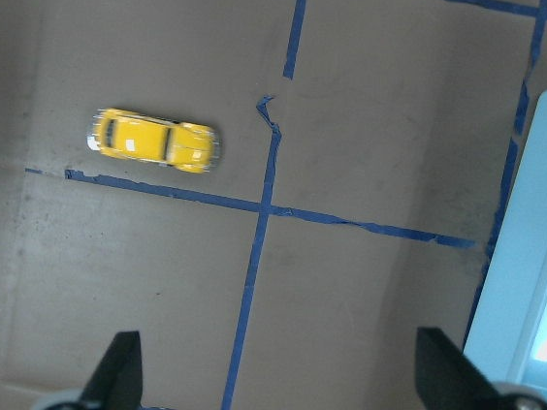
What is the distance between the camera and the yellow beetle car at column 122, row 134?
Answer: 44.2cm
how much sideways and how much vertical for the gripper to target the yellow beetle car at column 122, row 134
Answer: 13.1cm to the left / 7.4cm up
